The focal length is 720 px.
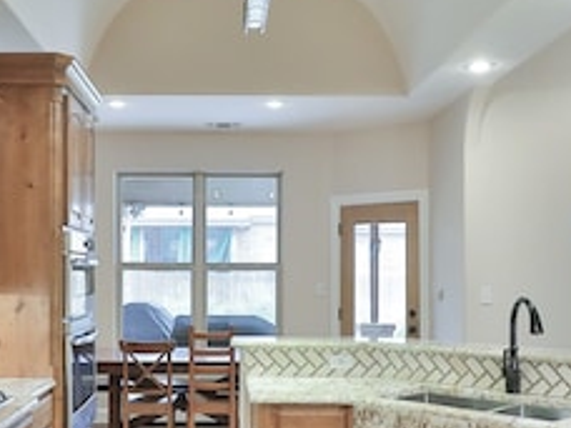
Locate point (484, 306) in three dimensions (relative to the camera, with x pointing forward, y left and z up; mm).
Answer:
(5371, -1435, -692)

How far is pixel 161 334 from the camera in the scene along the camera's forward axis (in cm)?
679

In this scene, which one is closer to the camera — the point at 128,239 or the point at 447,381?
the point at 447,381

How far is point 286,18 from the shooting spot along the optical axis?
212 inches

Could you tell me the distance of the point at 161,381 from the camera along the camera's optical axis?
5435 millimetres

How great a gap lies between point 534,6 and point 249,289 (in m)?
4.04

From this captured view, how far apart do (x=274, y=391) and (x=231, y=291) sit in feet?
12.8

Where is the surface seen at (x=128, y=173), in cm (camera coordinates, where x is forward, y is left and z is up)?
(679, 151, 37)

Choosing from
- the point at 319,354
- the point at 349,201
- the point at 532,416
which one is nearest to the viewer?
the point at 532,416

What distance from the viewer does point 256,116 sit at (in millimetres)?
6136

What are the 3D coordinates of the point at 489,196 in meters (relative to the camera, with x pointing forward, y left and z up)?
(5.42, -1.47, 0.11)

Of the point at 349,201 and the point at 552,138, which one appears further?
the point at 349,201

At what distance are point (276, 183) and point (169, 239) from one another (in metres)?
1.17

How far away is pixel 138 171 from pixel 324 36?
7.67 ft

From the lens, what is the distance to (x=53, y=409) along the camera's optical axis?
3.33 metres

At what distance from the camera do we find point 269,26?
17.8ft

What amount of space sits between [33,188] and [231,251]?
366 cm

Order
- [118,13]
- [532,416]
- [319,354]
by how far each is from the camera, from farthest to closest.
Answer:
[118,13], [319,354], [532,416]

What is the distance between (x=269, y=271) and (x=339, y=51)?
2.39 metres

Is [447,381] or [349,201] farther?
[349,201]

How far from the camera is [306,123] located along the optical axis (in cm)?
647

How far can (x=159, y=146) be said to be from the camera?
269 inches

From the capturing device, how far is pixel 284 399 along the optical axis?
294 cm
